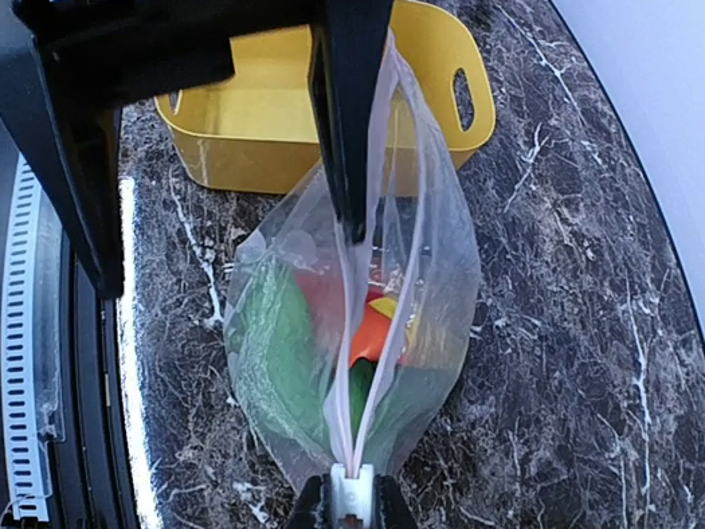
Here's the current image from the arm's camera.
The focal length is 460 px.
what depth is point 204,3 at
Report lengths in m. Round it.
Looks like 0.11 m.
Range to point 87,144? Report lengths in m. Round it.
Depth: 0.13 m.
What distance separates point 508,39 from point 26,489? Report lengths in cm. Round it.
I get 84 cm.
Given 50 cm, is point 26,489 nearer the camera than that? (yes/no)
Yes.
